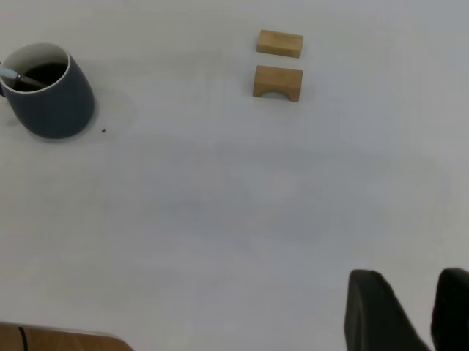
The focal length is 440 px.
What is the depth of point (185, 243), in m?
0.490
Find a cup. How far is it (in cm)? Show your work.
Position in the image: (56, 102)
Edge pixels: (15, 114), (79, 68)
Apparent size = √((79 - 15)² + (114 - 68)²) = 79 px
Actual size ≈ 9.3 cm
Depth = focal length · actual size / apparent size = 440 · 9.3 / 79 = 51.8 cm
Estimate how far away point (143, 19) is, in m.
0.653
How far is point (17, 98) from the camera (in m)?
0.495
